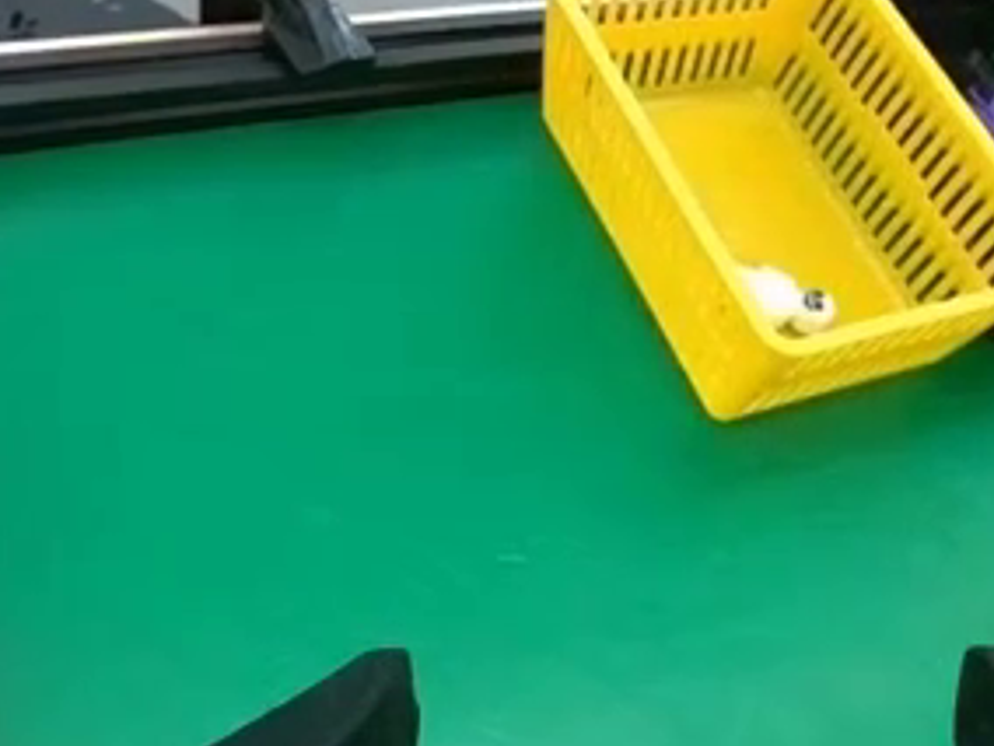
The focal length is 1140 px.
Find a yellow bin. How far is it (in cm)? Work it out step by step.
Position in the image: (764, 127)
Endpoints: (608, 226), (925, 49)
Span in pixels = sqrt((925 - 608)**2 + (226 - 49)**2) = 363 px
True span ~ 11.2 cm
Depth = focal length * true span / span in pixels = 1140 * 11.2 / 363 = 35.2 cm
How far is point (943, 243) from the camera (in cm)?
35.0
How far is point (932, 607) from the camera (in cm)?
31.7
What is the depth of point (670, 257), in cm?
31.3
